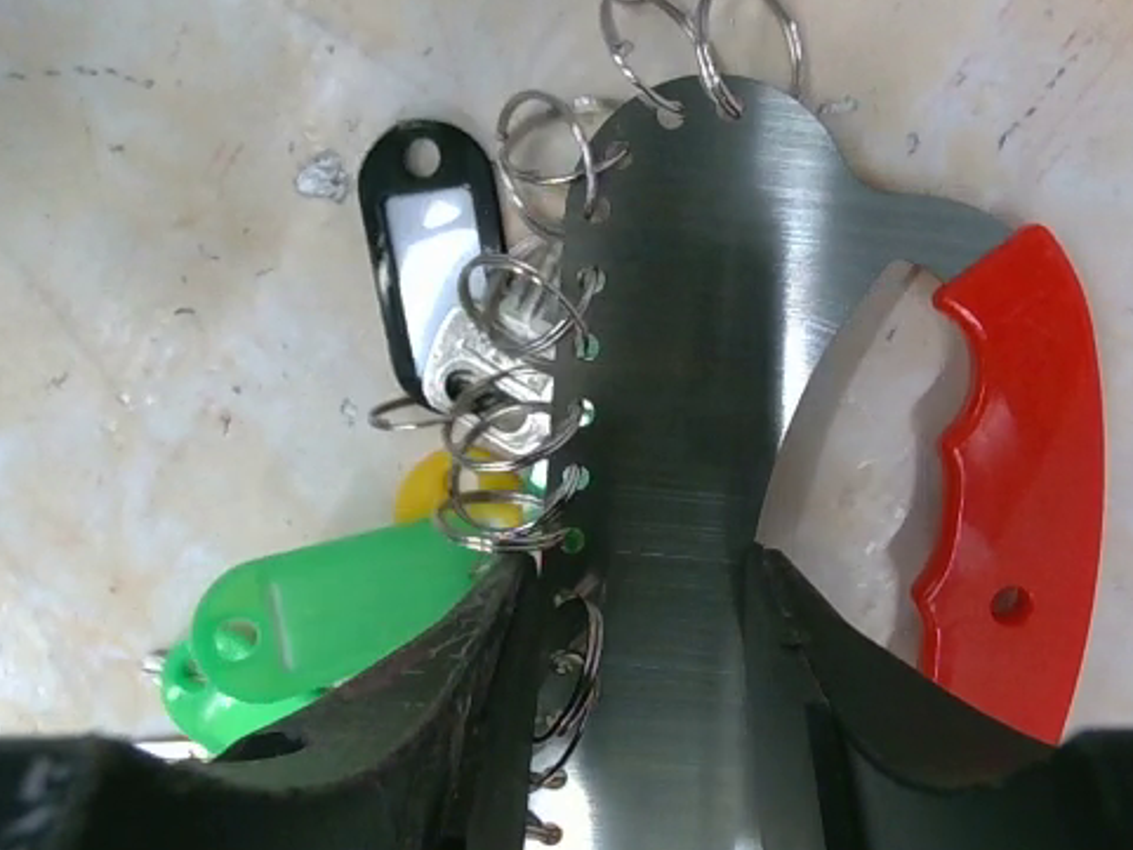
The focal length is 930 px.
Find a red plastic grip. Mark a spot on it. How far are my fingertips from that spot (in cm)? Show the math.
Where the fingertips would meet: at (655, 566), depth ≈ 14.9 cm
Red plastic grip: at (1004, 592), depth ≈ 14.6 cm
Forward = object depth - fingertip depth = 14.6 - 14.9 = -0.3 cm
Right of the fingertips ≈ 5.5 cm
Down from the fingertips ≈ 0.4 cm
Total distance = sqrt(forward^2 + right^2 + down^2) = sqrt((-0.3)^2 + 5.5^2 + 0.4^2) = 5.5 cm
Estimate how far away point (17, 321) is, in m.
0.160
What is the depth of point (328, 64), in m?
0.149
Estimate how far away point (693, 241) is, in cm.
13.7
